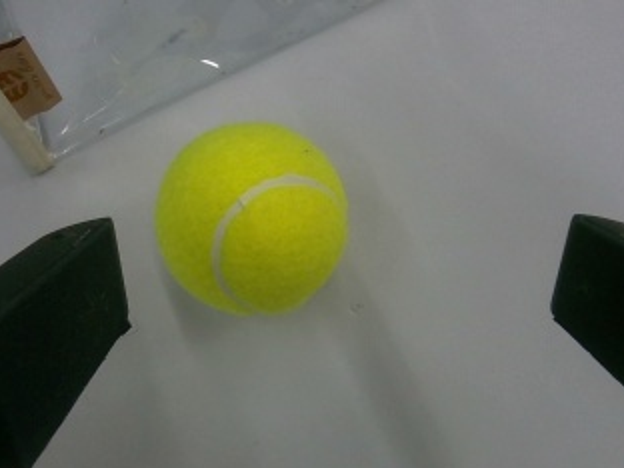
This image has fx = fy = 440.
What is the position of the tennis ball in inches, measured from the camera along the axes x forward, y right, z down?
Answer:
(4.9, -0.6, -0.4)
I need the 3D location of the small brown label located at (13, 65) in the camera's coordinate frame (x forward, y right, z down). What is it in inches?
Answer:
(6.1, -4.2, -2.5)
